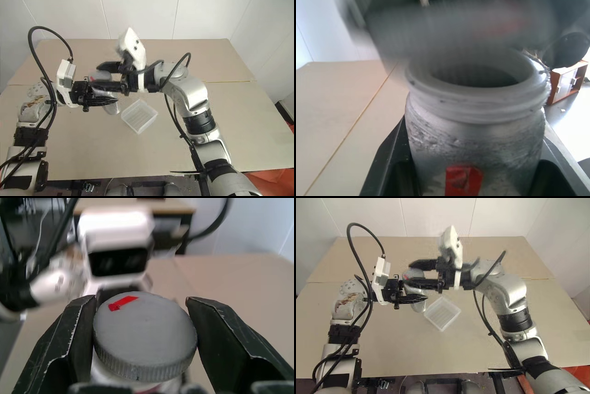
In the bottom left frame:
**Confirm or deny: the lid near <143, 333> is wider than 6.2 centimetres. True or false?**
false

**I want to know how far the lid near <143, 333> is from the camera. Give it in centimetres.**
The camera is 8.8 centimetres from the lid near <143, 333>.

